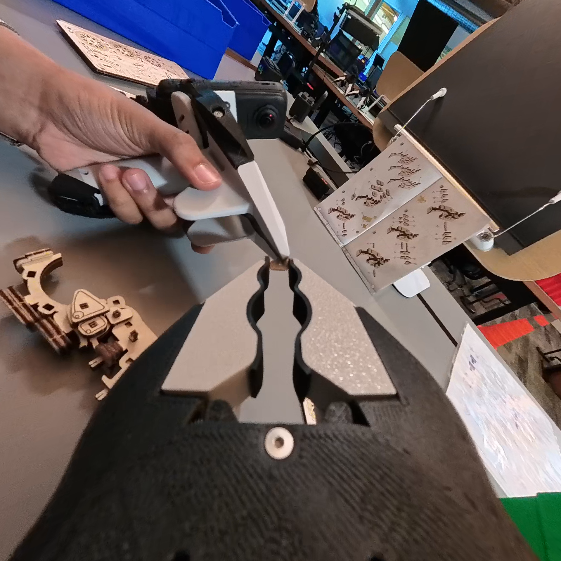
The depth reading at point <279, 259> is fifteen centimetres.
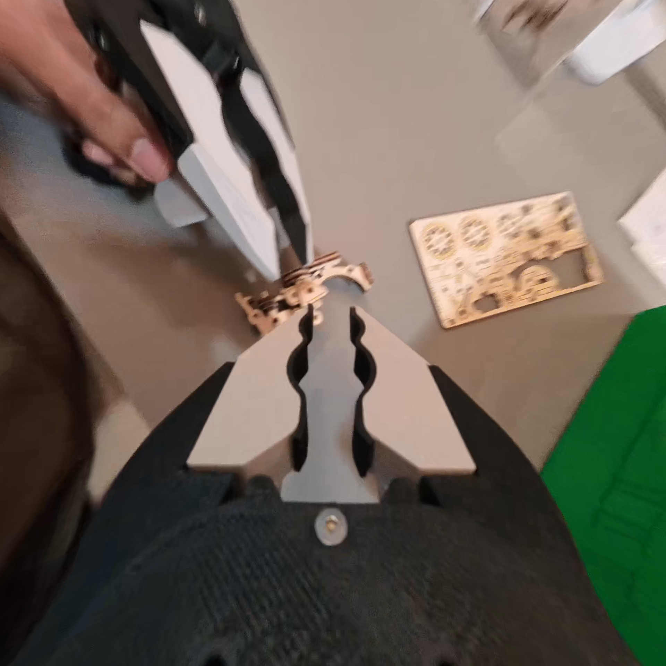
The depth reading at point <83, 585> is five centimetres.
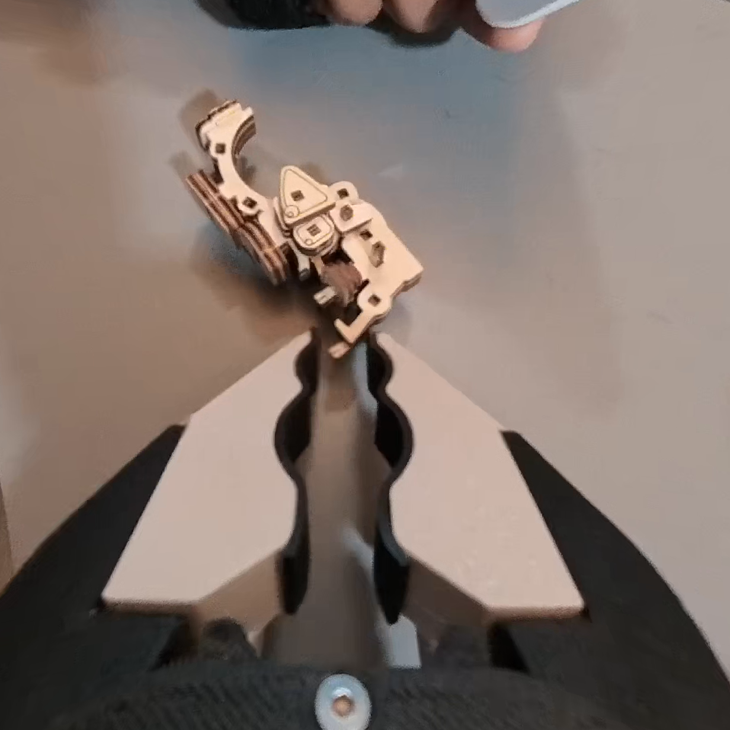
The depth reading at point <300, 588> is eight centimetres.
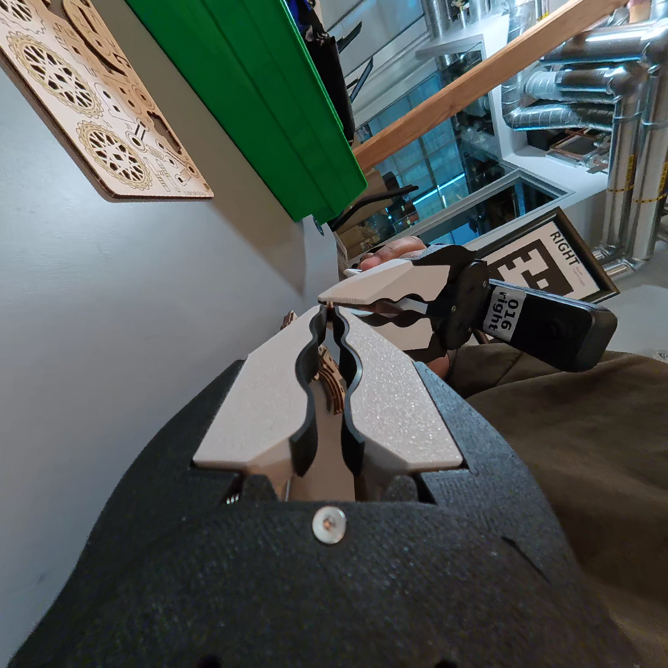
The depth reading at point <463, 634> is four centimetres.
